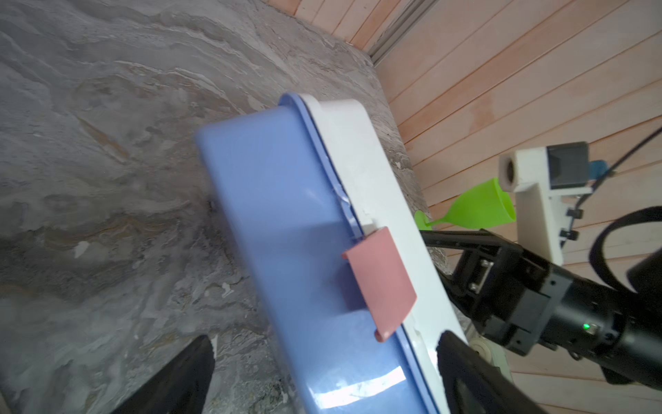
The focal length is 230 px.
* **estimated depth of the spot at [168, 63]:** 27.9cm
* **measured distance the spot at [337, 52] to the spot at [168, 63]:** 39.1cm
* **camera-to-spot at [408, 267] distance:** 17.2cm
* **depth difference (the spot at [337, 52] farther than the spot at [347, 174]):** 40.3cm
